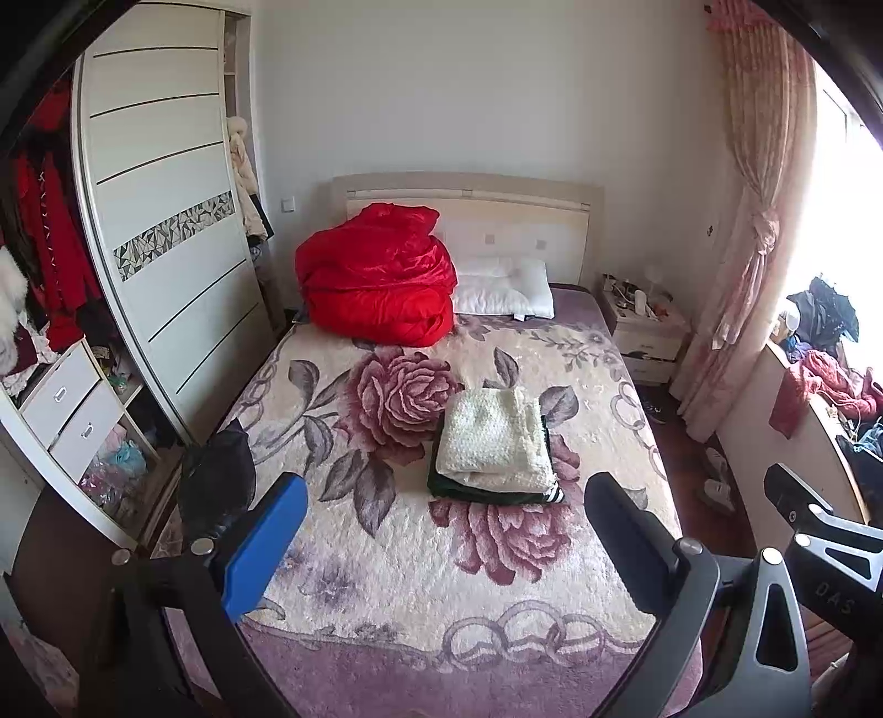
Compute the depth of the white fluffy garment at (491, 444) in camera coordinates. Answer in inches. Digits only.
34.1
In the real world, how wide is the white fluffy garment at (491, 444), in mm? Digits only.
281
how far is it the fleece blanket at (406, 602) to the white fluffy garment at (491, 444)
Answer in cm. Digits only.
45.3
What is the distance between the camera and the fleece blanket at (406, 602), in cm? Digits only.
60.9
